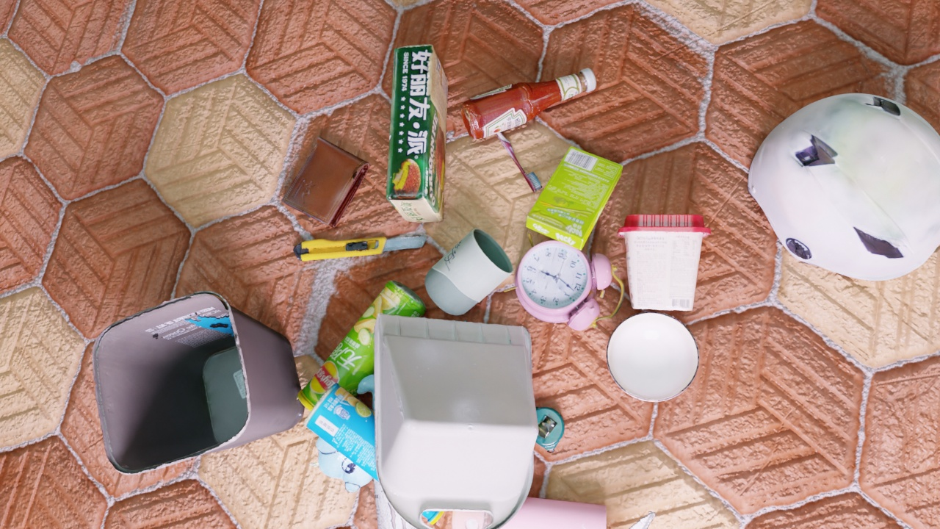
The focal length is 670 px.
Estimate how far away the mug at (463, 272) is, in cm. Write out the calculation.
Opposite edges: (435, 304), (499, 245)
Physical span parallel to the image plane ~ 12.5 cm
Span in the image = sqrt((499 - 435)**2 + (304 - 245)**2) = 87 px
Distance = focal length * physical span / span in the image = 670 * 12.5 / 87 = 96.3 cm
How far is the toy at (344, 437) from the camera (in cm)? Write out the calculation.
Opposite edges: (331, 386), (361, 486)
Physical span parallel to the image plane ~ 14.7 cm
Span in the image = sqrt((361 - 331)**2 + (486 - 386)**2) = 104 px
Distance = focal length * physical span / span in the image = 670 * 14.7 / 104 = 94.7 cm
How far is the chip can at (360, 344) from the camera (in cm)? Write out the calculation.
Opposite edges: (407, 287), (309, 409)
Physical span parallel to the image plane ~ 22.6 cm
Span in the image = sqrt((407 - 309)**2 + (409 - 287)**2) = 156 px
Distance = focal length * physical span / span in the image = 670 * 22.6 / 156 = 97.1 cm
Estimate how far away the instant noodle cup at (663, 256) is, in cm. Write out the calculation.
Opposite edges: (663, 214), (663, 311)
Physical span parallel to the image plane ~ 13.0 cm
Span in the image = 311 - 214 = 97 px
Distance = focal length * physical span / span in the image = 670 * 13.0 / 97 = 89.8 cm
